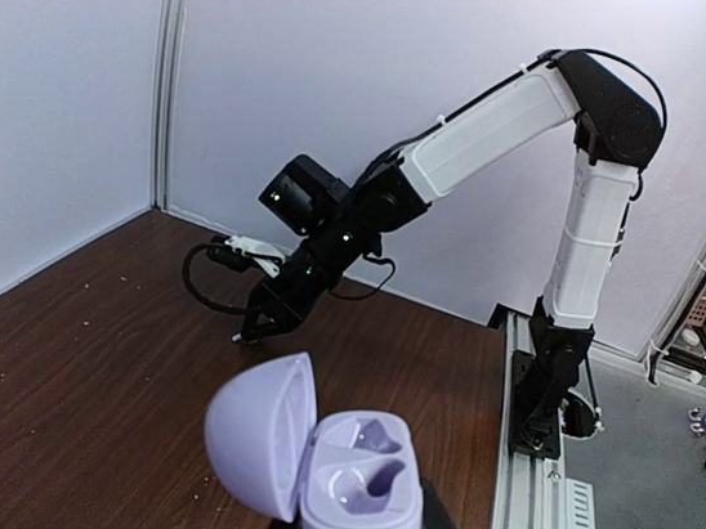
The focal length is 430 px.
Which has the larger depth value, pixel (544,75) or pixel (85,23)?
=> Pixel (85,23).
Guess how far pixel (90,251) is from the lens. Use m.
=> ~0.636 m.
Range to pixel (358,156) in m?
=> ~0.693 m.
